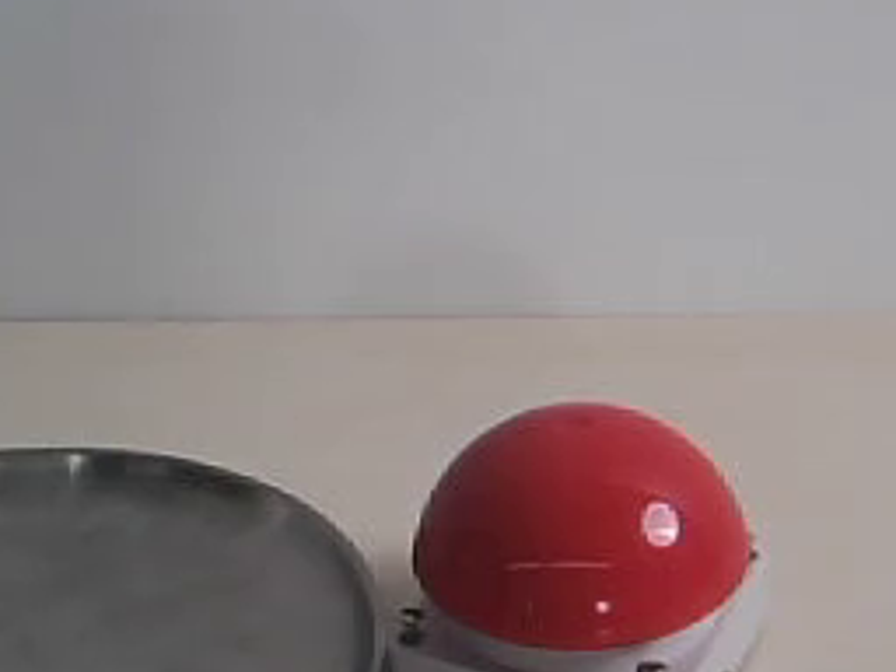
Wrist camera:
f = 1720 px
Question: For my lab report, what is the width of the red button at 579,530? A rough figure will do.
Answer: 9 centimeters

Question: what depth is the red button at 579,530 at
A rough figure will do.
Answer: 45 centimeters

